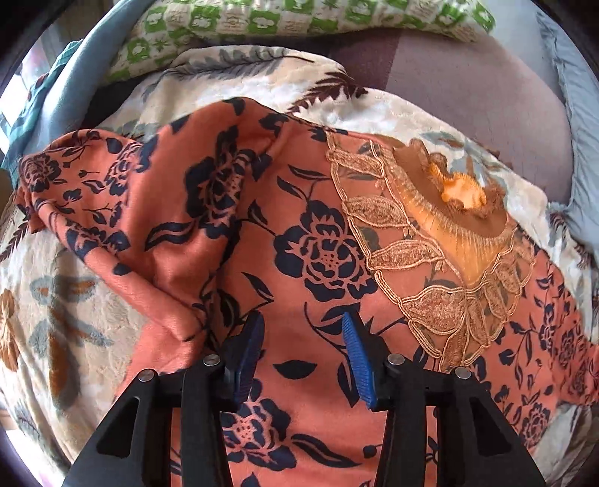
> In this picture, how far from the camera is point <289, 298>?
14.1cm from the camera.
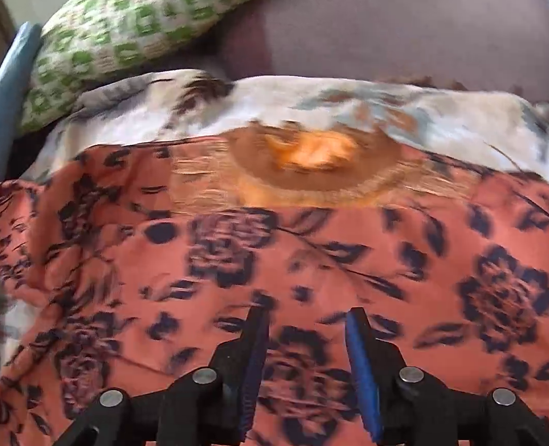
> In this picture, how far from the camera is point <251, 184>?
27.5cm from the camera.
